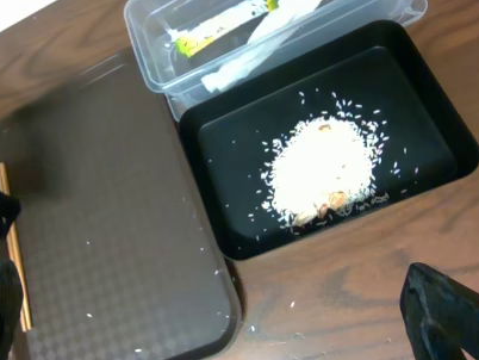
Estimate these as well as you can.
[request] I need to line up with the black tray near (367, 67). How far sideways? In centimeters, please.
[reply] Around 18.4 centimeters to the right.
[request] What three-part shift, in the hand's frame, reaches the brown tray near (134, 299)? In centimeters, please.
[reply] I'd say 8.8 centimeters to the left, 28.1 centimeters down and 27.7 centimeters forward.
